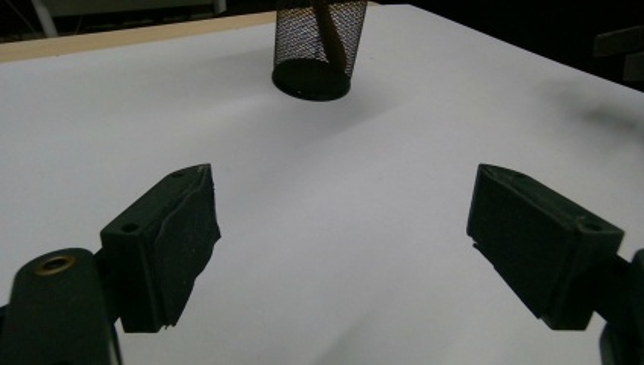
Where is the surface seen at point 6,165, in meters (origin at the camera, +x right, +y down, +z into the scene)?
(-0.201, -0.011, 0.209)

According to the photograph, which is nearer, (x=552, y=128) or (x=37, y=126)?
(x=37, y=126)

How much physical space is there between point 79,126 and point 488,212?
0.916ft

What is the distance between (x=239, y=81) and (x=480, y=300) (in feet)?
0.921

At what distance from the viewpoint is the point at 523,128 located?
0.346 meters

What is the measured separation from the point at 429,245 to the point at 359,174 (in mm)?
75

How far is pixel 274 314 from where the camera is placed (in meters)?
0.165

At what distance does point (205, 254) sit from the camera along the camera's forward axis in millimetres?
90

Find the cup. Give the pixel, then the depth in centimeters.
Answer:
(316, 47), 28.8 centimeters

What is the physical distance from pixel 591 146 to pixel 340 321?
1.109ft

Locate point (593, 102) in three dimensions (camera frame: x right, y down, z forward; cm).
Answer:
(35.2, -10.4, 42.4)

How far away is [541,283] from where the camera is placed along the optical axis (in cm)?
7.6

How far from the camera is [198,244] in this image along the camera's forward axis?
85mm

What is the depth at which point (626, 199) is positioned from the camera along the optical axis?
27.9 cm

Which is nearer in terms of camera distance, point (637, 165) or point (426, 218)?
point (426, 218)

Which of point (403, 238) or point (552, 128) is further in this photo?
point (552, 128)

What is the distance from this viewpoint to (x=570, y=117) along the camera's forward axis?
0.381 m

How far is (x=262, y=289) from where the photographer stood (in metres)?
0.173
